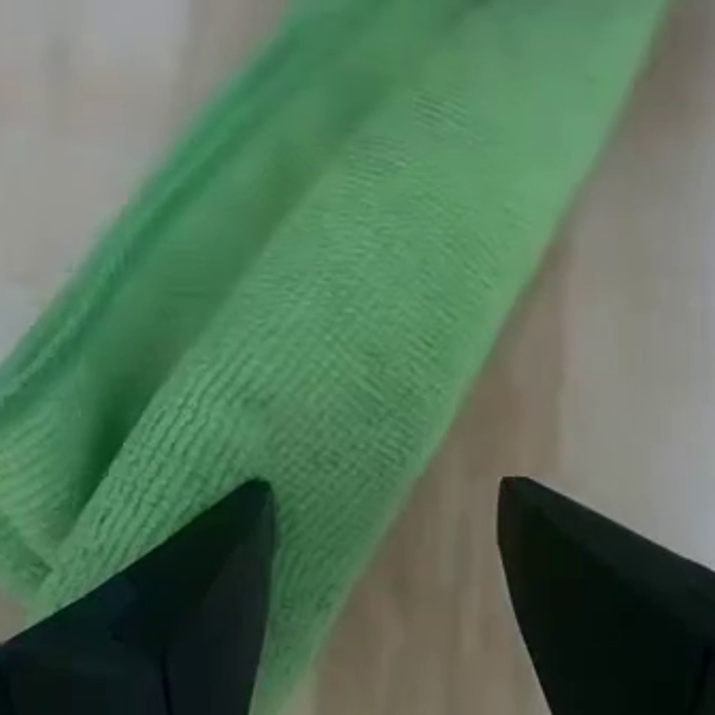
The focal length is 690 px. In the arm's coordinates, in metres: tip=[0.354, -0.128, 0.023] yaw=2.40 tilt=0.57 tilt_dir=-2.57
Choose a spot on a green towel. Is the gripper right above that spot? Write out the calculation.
Green towel: at (260, 339)
Spot straight below the gripper: (367, 510)
Offset right in the picture ~ -0.019 m
Offset up in the picture ~ 0.028 m
Picture right, in the arm's axes = (cos(yaw), sin(yaw)) = (cos(2.40), sin(2.40)) = (-0.737, 0.675)
Picture up, in the arm's axes = (-sin(yaw), cos(yaw)) = (-0.675, -0.737)
Move = offset right * picture right + offset up * picture up = -0.019 * (-0.737, 0.675) + 0.028 * (-0.675, -0.737) = (-0.005, -0.033) m
New position = tip + move = (0.354, -0.128) + (-0.005, -0.033) = (0.349, -0.161) m
Distance to move = sqrt((-0.005)**2 + (-0.033)**2) = 0.033 m
Lined up (within 0.02 m)? 0.033 >= 0.02, so no
